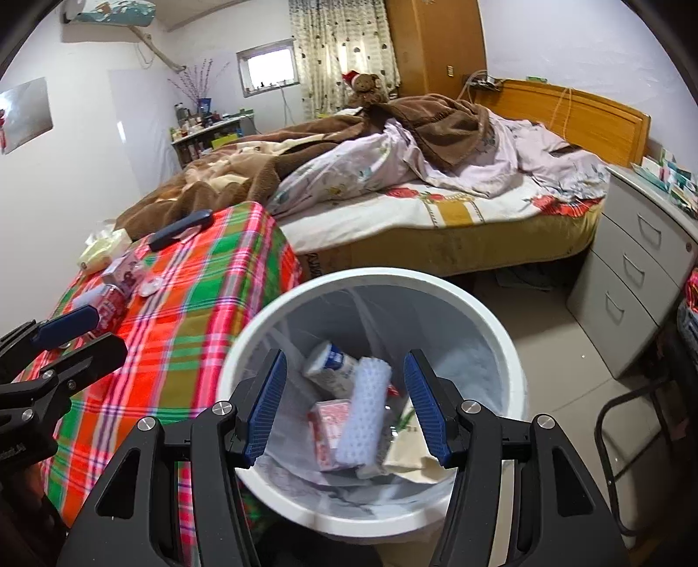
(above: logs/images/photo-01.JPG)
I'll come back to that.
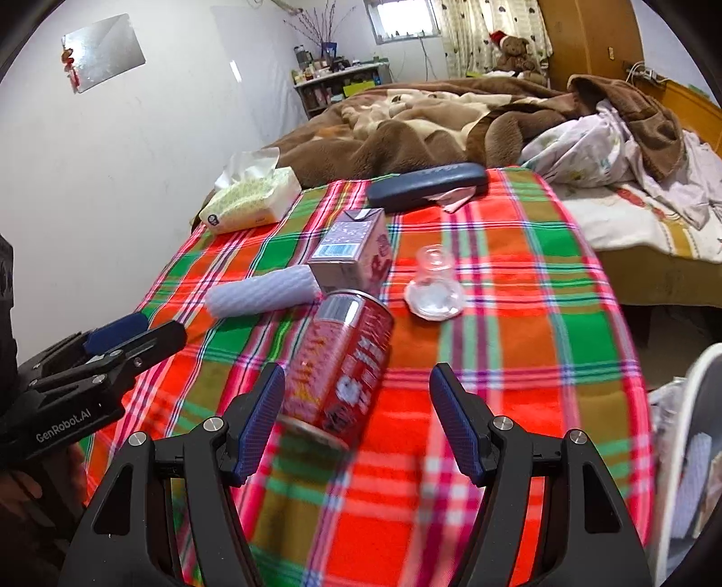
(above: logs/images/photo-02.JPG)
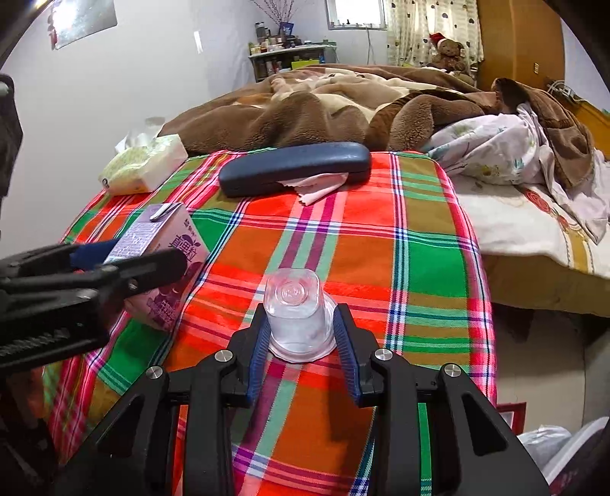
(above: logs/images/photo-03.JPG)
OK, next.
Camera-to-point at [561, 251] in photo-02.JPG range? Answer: 19.7 cm or so.
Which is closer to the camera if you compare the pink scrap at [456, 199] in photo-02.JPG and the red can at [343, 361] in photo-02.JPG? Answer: The red can is the nearer one.
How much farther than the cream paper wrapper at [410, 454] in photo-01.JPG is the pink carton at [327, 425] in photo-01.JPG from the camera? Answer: The gap is 4.5 cm.
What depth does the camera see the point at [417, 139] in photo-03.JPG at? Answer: I'd estimate 31.3 cm.
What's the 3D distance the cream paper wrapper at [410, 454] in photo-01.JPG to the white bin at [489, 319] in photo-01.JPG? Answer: Around 13.2 cm.
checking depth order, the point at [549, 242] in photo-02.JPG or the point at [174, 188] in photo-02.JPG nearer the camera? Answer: The point at [549, 242] in photo-02.JPG is the nearer one.
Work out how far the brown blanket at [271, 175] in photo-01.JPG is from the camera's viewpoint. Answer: 60.9 cm from the camera.
